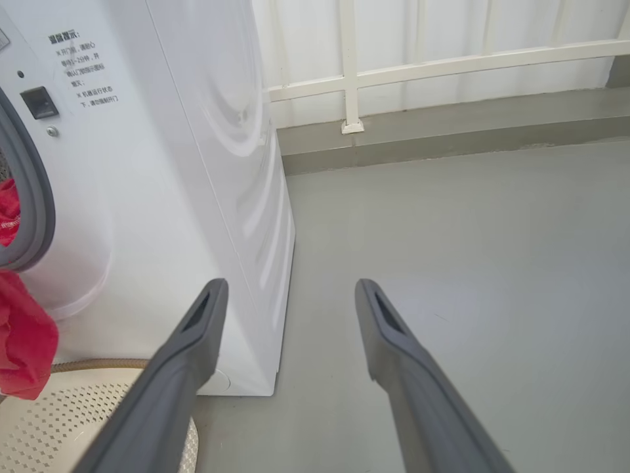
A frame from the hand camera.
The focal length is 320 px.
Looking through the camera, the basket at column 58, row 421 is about 457 millimeters away.
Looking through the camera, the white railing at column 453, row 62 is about 1101 millimeters away.
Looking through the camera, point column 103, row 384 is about 446 millimeters away.
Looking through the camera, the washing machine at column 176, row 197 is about 265 millimeters away.
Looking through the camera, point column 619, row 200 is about 814 millimeters away.
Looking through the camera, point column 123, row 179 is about 256 millimeters away.
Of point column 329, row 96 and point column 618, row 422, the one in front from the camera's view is point column 618, row 422.
